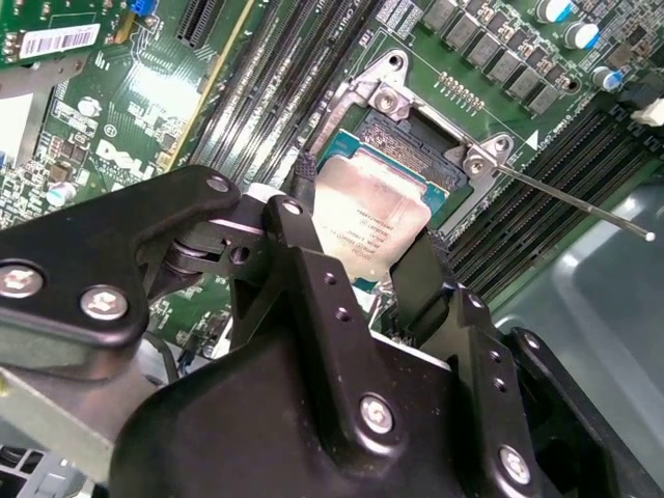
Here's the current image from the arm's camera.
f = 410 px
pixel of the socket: [415, 156]
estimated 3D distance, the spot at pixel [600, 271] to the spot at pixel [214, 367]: 7 inches.
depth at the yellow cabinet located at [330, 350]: Yellow cabinet not visible.
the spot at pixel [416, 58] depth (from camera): 6 inches.
